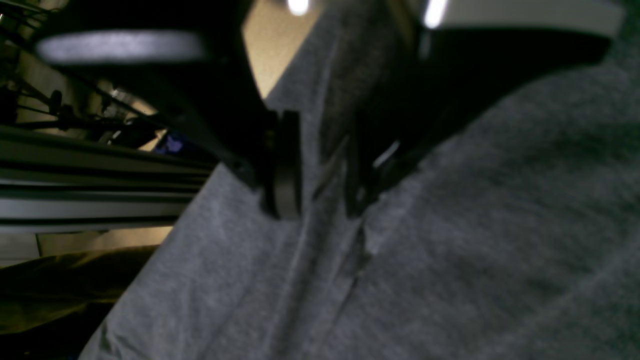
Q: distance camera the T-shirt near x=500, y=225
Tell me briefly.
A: 10.2 cm or so.
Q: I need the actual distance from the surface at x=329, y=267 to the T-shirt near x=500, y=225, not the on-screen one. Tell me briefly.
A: Roughly 7.7 cm.
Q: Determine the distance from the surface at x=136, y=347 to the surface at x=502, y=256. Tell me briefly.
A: approx 24.4 cm
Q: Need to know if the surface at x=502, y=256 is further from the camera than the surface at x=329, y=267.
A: No
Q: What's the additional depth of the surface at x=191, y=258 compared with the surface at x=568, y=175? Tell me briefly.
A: I'd say 7.6 cm.
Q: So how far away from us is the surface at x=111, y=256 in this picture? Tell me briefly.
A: Depth: 86.9 cm.
